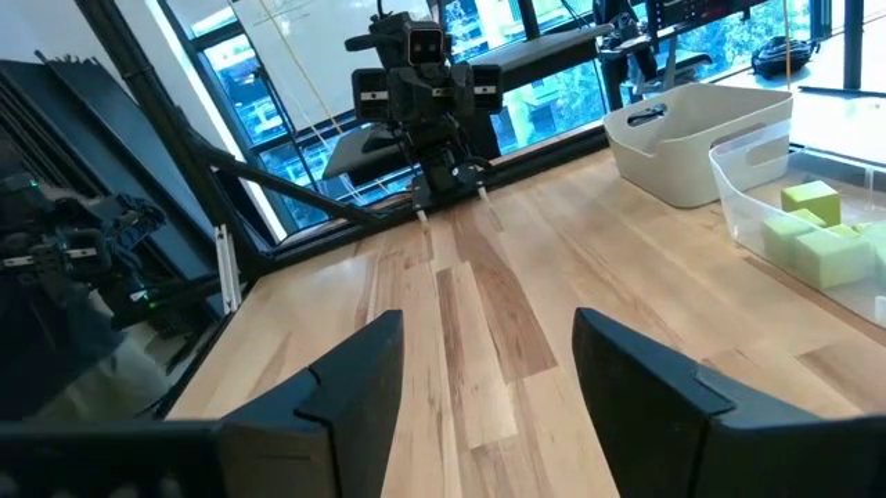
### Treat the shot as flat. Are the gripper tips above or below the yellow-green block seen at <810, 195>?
below

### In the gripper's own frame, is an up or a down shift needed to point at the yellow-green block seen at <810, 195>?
down

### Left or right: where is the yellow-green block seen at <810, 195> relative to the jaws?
right

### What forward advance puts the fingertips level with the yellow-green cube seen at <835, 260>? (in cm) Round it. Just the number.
18

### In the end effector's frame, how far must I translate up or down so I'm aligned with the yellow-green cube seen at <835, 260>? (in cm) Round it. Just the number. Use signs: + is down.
5

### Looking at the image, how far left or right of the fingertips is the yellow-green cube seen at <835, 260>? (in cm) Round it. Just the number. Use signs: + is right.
24

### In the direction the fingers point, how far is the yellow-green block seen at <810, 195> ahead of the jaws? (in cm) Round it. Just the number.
26

